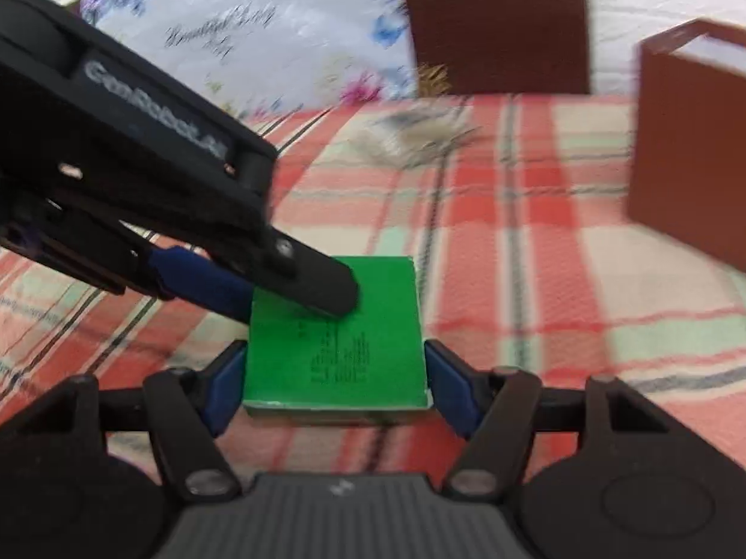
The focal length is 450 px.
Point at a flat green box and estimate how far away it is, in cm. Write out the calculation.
Pixel: (379, 305)
Edges: (249, 334), (421, 334)
Span in pixels = 421 - 249 = 172 px
Real span ≈ 5.1 cm
Depth = focal length × real span / span in pixels = 450 × 5.1 / 172 = 13.3 cm
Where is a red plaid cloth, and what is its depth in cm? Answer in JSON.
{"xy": [540, 253], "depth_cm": 22.0}
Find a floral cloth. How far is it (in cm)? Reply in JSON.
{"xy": [234, 11], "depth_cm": 48.8}
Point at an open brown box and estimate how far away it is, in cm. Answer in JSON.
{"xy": [720, 155], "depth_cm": 15.8}
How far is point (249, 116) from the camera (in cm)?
56.7
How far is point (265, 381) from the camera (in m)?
0.12
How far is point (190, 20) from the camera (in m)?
0.51
